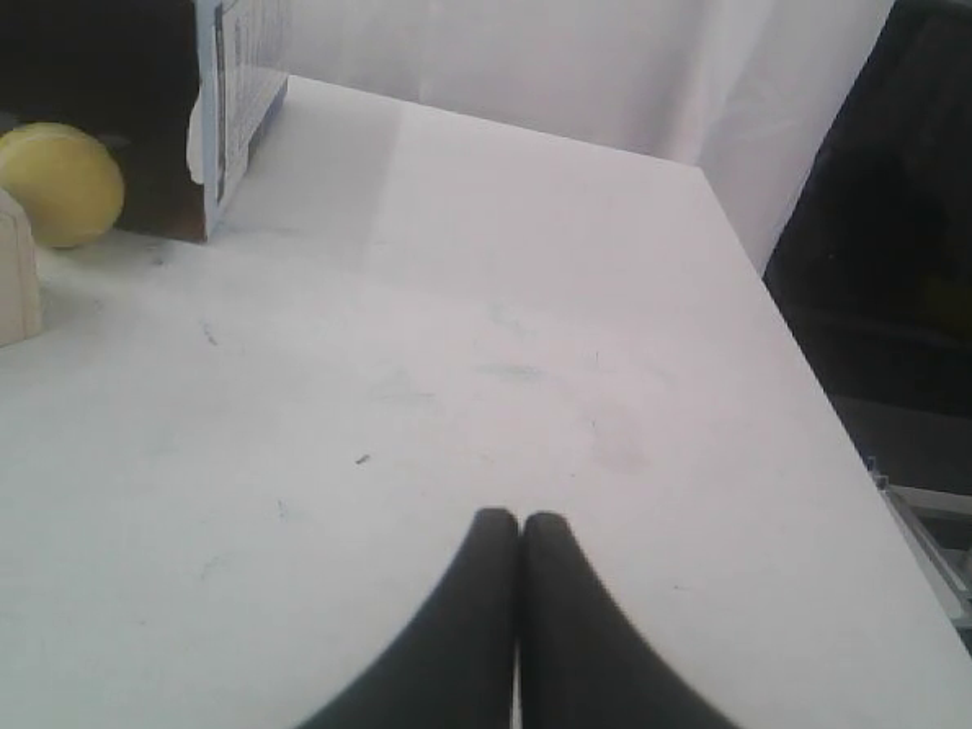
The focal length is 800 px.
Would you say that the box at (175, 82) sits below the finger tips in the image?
no
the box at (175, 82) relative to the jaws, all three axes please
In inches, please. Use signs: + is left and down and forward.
(+6.4, -2.3, +12.4)
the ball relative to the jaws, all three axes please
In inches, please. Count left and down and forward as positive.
(+8.3, -0.8, +11.3)
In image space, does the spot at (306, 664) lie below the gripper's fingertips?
yes
